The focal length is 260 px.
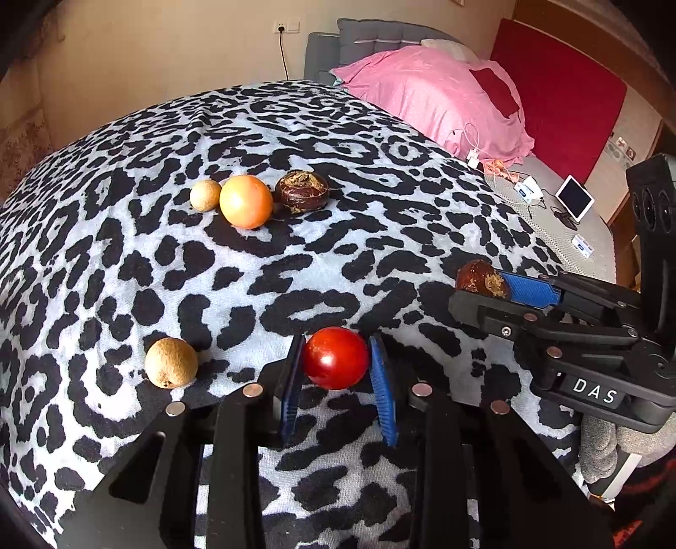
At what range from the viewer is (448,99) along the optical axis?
87.4 centimetres

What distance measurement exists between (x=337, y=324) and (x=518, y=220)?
0.859ft

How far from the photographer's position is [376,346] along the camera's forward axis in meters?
0.111

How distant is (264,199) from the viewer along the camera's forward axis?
16.6 cm

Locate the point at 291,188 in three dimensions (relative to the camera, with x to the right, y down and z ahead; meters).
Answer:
(-0.033, -0.066, 0.186)

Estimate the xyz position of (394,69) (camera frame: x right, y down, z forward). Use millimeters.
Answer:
(321, -1126, 1057)

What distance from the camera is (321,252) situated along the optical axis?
0.179m

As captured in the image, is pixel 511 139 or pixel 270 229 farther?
pixel 511 139

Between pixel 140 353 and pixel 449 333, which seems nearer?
pixel 140 353

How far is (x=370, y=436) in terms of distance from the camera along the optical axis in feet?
0.354

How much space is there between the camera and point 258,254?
170 millimetres

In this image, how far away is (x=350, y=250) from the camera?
18.3 centimetres

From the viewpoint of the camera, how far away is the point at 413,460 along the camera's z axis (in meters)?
0.102

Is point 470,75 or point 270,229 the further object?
point 470,75

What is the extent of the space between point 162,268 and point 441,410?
0.179 metres

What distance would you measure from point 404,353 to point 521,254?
0.180 meters

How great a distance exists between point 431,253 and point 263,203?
13.1 cm

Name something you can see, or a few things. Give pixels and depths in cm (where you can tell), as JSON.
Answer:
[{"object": "red tomato", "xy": [336, 358], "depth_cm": 10.6}, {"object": "tablet", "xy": [573, 197]}, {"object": "leopard-print blanket", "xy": [380, 220], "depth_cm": 20.8}, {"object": "tan round fruit", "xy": [171, 362], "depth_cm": 9.9}]
